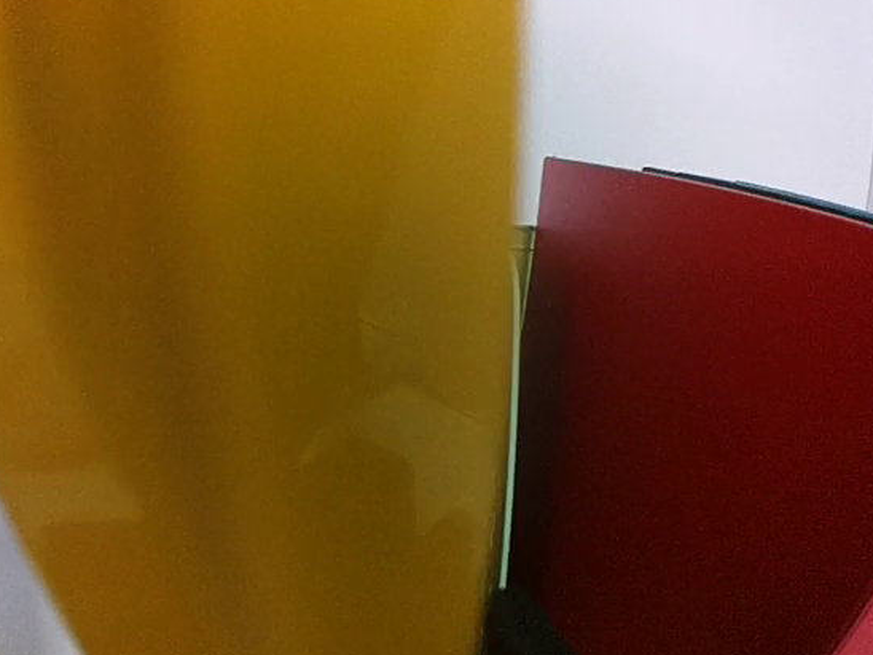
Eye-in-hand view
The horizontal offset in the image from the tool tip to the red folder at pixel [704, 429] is 7 cm to the right.
